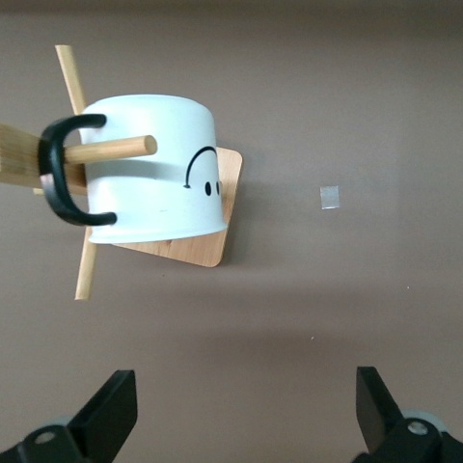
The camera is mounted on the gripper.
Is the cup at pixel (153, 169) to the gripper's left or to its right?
left
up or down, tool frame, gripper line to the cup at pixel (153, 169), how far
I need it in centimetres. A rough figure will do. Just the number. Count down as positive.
-10
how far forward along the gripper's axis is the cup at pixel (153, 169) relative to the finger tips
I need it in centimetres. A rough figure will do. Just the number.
7
